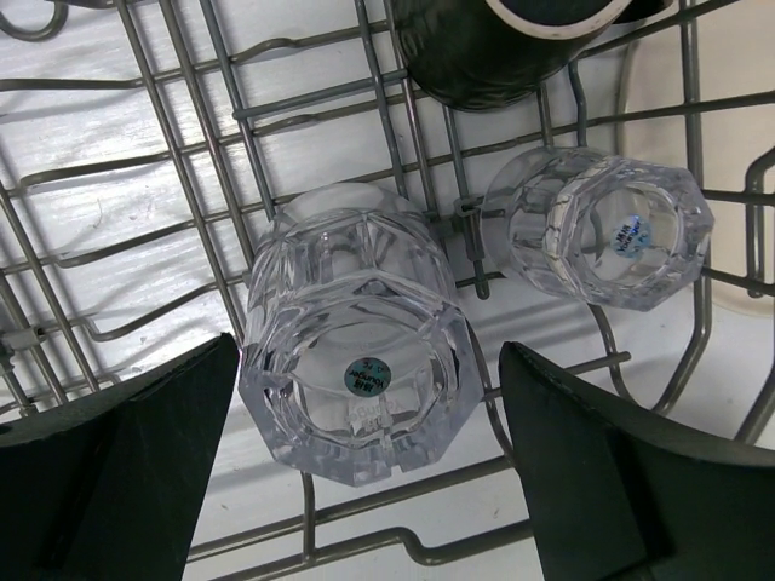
[request] From the wrist camera view, is the dark mug seen at column 477, row 55 on the gripper's left side? True or false?
[reply] False
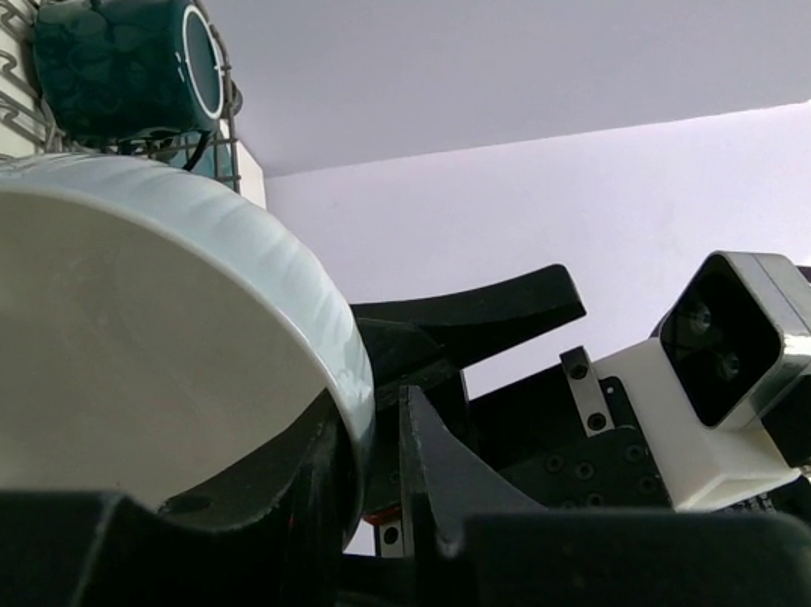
[request] From the wrist camera view, is the white bowl seen at column 127, row 327 on the gripper's left side? True or false?
[reply] True
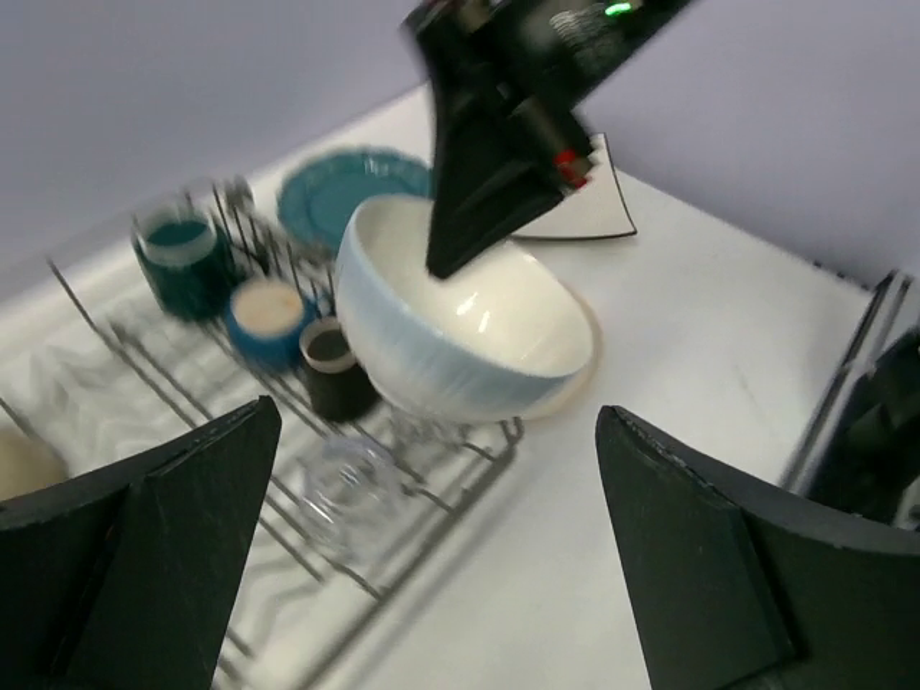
[request] From the wrist camera view, is the dark mug seen at column 342, row 396 on the gripper's left side? True or false?
[reply] True
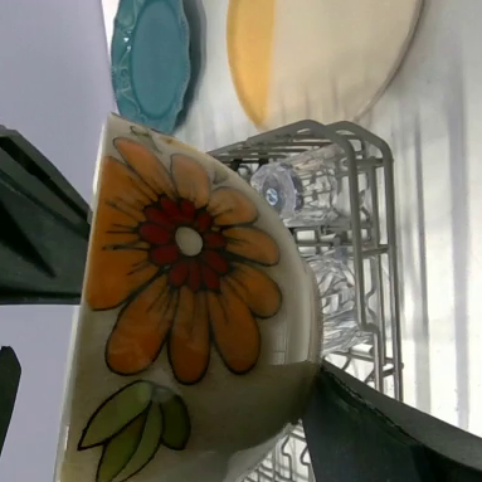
[request] From the wrist camera view, is the flower bowl seen at column 195, row 339 on the gripper's left side? True or false?
[reply] False
